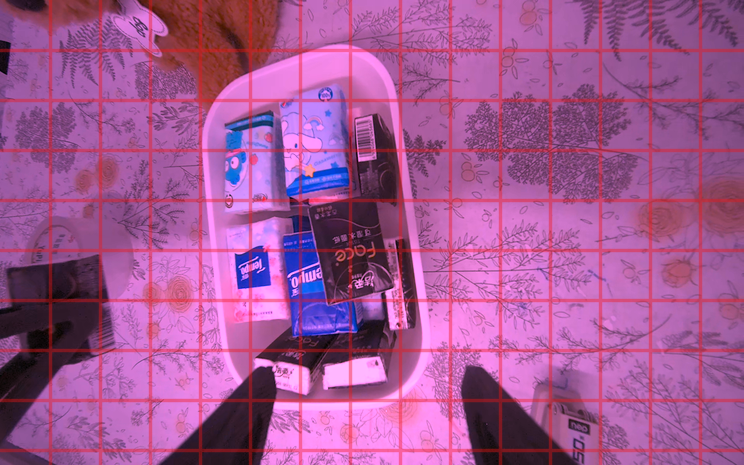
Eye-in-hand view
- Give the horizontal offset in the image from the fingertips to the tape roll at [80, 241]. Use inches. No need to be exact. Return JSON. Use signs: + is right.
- {"right_in": -12}
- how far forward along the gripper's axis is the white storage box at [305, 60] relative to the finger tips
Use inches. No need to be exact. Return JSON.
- {"answer_in": 7}
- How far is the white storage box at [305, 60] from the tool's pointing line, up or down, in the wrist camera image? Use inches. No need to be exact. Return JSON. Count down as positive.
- {"down_in": -4}
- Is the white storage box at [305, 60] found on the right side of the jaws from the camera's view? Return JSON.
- {"answer": false}
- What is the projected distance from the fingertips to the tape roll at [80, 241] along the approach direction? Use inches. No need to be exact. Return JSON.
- {"answer_in": 7}
